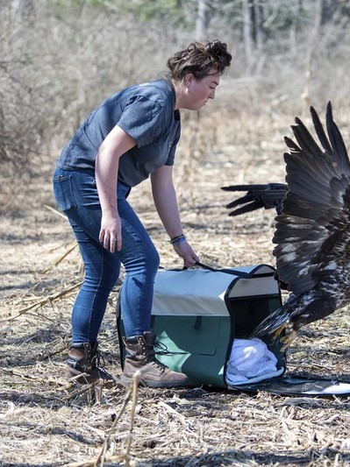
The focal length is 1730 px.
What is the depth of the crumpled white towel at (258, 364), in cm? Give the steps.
Edge pixels: (226, 366), (284, 366)
Physical span ~ 31.5 cm
Apparent span = 284 - 226 = 58 px
Depth = focal length * physical span / apparent span = 1730 * 31.5 / 58 = 939.6 cm
